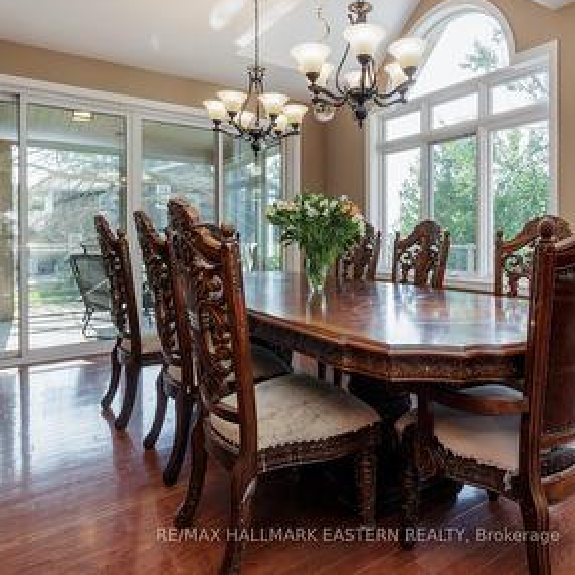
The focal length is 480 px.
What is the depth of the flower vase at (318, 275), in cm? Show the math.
Edges: (316, 254), (316, 292)
Physical size ≈ 20.4 cm
Size in the image = 292 - 254 = 38 px
Depth = focal length × physical size / size in the image = 480 × 20.4 / 38 = 257.7 cm
